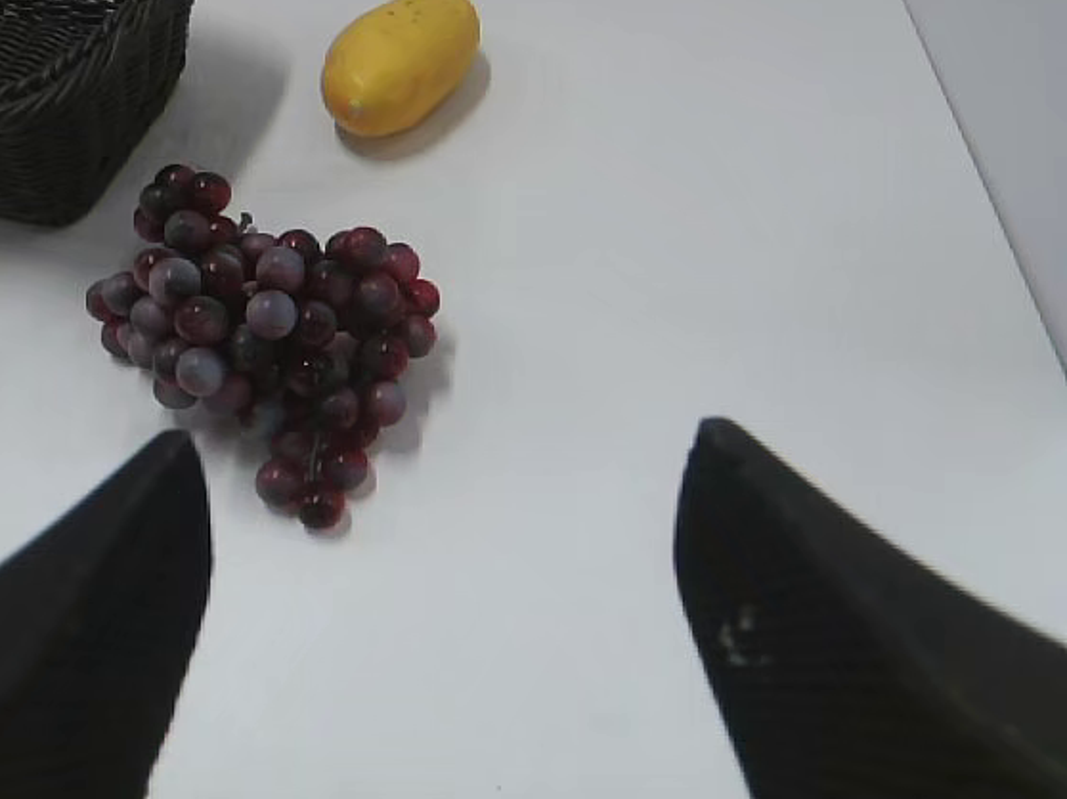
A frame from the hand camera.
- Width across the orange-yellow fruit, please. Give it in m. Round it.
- Close to 0.06 meters.
